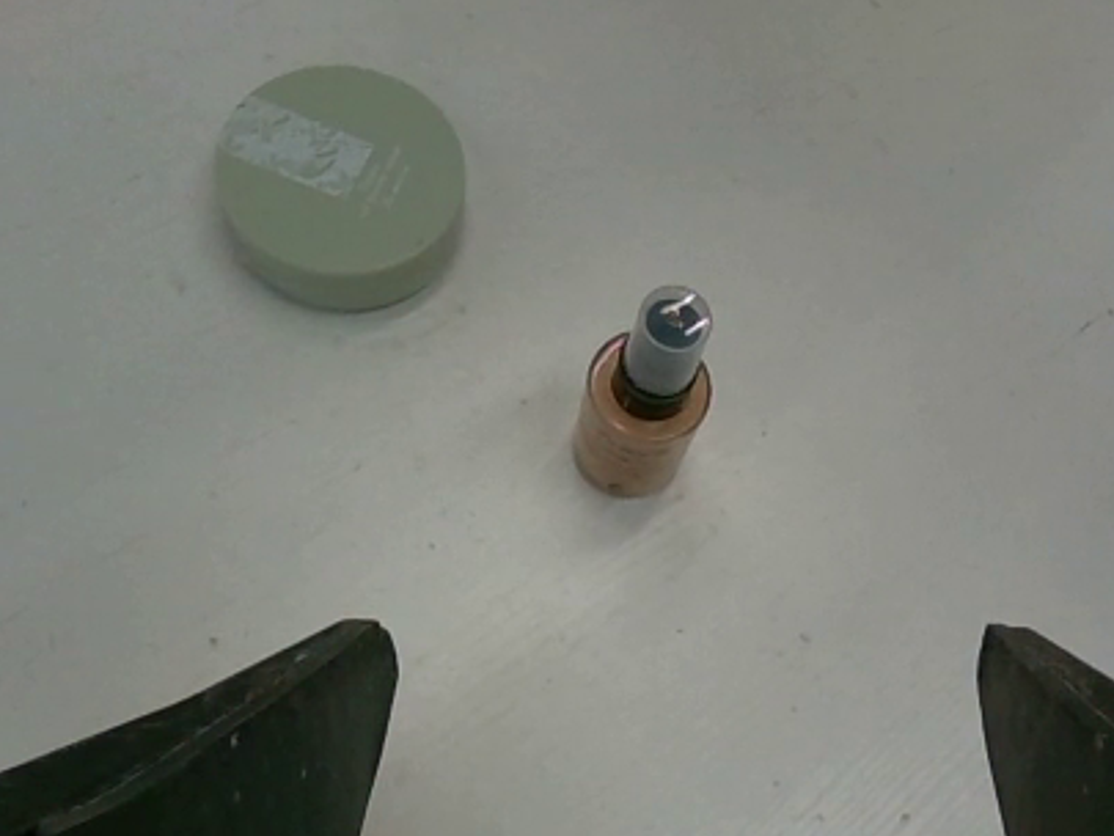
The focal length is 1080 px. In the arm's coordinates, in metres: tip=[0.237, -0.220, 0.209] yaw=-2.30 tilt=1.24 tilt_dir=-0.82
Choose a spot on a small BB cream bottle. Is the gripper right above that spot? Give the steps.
Small BB cream bottle: pixel (645, 405)
Spot straight below the gripper: (559, 791)
Offset right in the image ≈ 0.013 m
Offset up in the image ≈ 0.099 m
Image right, in the arm's axes = (cos(yaw), sin(yaw)) = (cos(-2.30), sin(-2.30)) = (-0.666, -0.746)
Image up, in the arm's axes = (-sin(yaw), cos(yaw)) = (0.746, -0.666)
Move = offset right * image right + offset up * image up = 0.013 * (-0.666, -0.746) + 0.099 * (0.746, -0.666) = (0.065, -0.076) m
Goal = tip + move = (0.237, -0.220) + (0.065, -0.076) = (0.302, -0.296) m
Distance to move = sqrt(0.065^2 + (-0.076)^2) = 0.100 m
Lined up (within 0.02 m)? 0.100 >= 0.02, so no
